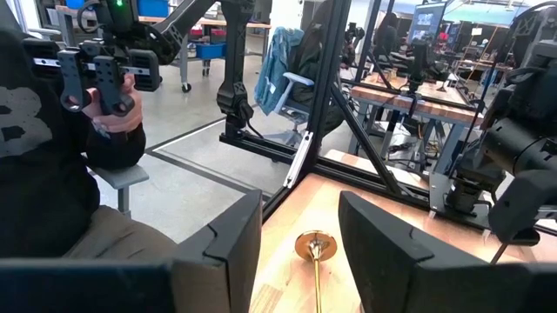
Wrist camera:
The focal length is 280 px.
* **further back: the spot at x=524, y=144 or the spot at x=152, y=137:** The spot at x=152, y=137
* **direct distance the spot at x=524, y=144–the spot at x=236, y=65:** 0.607 metres
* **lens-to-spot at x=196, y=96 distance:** 3.851 metres
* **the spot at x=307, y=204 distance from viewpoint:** 0.609 metres
